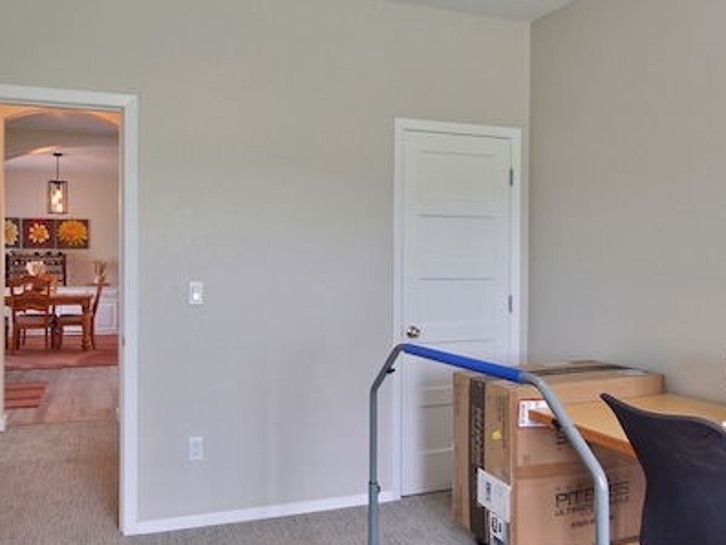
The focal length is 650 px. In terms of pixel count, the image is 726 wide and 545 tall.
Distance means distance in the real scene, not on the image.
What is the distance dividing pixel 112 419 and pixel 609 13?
4.55 metres

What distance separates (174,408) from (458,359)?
5.93 feet

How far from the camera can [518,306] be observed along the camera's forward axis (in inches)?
157

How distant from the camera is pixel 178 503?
3204 mm

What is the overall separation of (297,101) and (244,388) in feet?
4.98

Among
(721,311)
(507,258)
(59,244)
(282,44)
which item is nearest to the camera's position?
(721,311)

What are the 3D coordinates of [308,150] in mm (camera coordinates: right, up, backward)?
(-296, 644, -3409)

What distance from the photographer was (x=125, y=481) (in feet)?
10.2

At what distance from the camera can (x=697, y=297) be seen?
292cm

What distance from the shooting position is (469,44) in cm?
376

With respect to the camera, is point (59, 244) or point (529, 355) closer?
point (529, 355)

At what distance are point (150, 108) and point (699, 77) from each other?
8.21ft

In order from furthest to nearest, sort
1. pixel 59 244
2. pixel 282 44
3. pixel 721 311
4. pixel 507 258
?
pixel 59 244 > pixel 507 258 > pixel 282 44 > pixel 721 311

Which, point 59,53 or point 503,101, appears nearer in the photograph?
point 59,53

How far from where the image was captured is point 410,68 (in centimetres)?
362

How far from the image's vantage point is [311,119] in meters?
3.41

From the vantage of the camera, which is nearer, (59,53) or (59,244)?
(59,53)

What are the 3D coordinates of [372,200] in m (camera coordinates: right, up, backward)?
(0.04, 0.40, -3.55)

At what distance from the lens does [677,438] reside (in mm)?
1889

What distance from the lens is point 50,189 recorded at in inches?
376

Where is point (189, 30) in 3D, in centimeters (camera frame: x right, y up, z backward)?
(-87, 120, -315)

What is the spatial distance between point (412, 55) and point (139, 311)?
2.02 meters

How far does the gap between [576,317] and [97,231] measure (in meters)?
9.10
